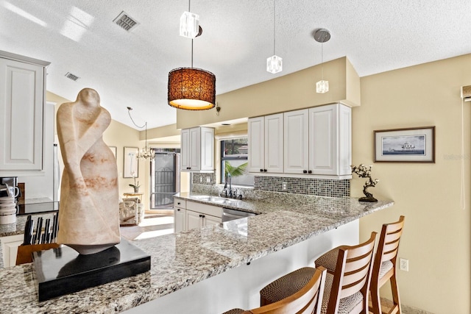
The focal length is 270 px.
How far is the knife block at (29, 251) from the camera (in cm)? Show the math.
Opposite edges: (17, 248), (60, 245)
True size ≈ 21.3 cm
Size in the image = sqrt((60 - 17)^2 + (248 - 245)^2) = 43 px
Depth = focal length * true size / size in the image = 270 * 21.3 / 43 = 133.7 cm
